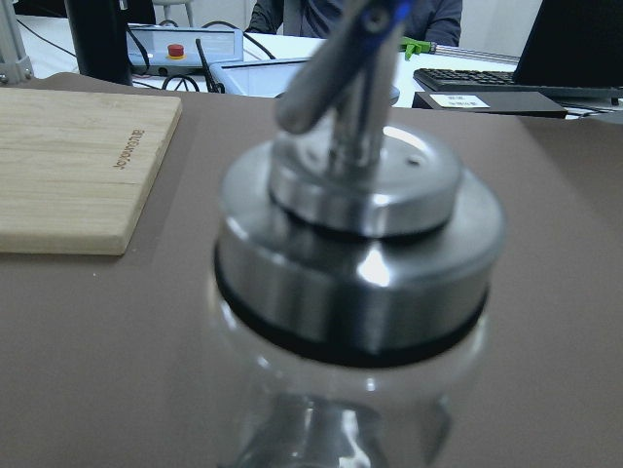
what is distance of pixel (156,114) to the camera
=> 43.8cm
what is distance of pixel (457,18) to the camera
=> 128.2cm
what is distance of pixel (397,315) to the camera
=> 9.2cm
what is distance of pixel (525,244) to the camera
=> 35.1cm
what is distance of pixel (135,174) to the camera
=> 35.0cm
what is distance of pixel (116,96) to the camera
=> 46.4cm
Pixel (133,449) is how far from the camera?
=> 20.0cm
What's the distance between pixel (525,244) and pixel (133,449)?
=> 30.1cm
